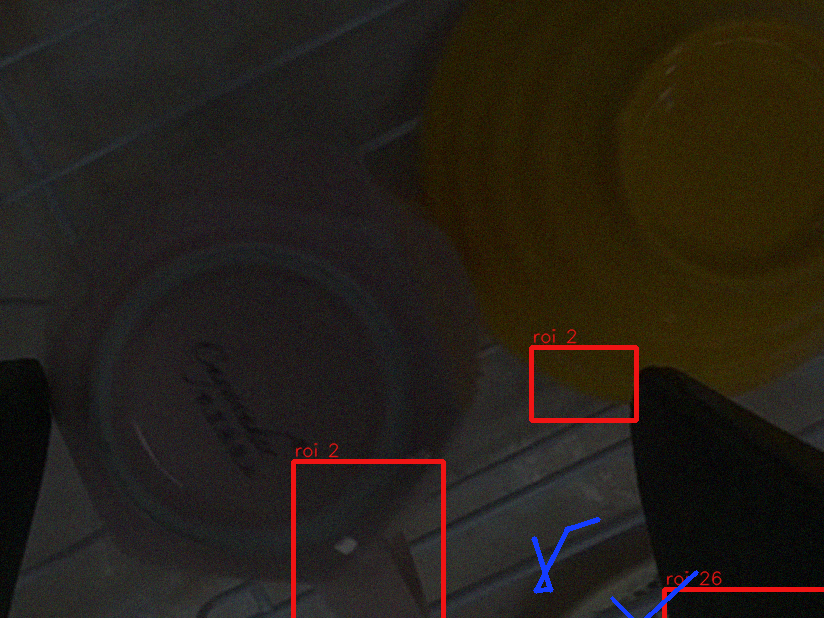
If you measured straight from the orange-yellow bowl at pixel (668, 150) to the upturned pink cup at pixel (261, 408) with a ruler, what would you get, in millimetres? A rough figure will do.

Best guess: 112 millimeters.

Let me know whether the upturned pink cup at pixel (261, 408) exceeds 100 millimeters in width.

No

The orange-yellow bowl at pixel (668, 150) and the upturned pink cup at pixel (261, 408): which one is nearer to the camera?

Looks like the upturned pink cup.

